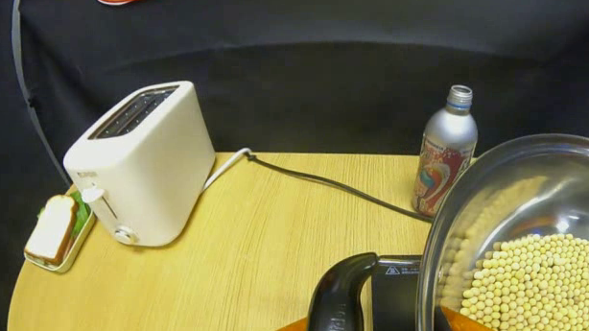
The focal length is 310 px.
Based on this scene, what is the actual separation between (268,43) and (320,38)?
0.092 metres

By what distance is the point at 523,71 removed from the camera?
0.437m

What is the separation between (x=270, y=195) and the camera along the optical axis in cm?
43.8

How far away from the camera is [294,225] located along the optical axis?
38.3 centimetres

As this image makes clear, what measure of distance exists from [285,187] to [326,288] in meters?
0.334

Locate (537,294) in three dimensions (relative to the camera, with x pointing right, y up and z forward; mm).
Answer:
(151, -96, 135)

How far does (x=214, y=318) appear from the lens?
284 mm

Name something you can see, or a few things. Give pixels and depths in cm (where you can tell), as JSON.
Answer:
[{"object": "wooden table", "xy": [191, 307], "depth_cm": 29.7}, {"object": "white toaster", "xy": [143, 163], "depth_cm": 31.9}, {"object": "black induction cooktop", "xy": [396, 316]}, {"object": "metal bottle", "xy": [446, 152], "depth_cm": 29.1}, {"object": "small tray", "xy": [77, 243]}]

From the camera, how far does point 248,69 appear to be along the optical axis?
53.3 cm

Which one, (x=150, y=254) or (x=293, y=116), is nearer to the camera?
(x=150, y=254)

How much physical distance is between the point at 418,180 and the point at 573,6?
0.504 m

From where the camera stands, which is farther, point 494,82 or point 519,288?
point 494,82

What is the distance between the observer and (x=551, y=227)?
0.168 metres

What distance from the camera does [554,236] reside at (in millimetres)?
163

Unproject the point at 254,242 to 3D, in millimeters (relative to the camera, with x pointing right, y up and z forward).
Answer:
(-53, -104, 368)

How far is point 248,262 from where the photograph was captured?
343 mm

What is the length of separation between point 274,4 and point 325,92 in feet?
0.679

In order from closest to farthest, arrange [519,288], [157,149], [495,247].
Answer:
[519,288], [495,247], [157,149]
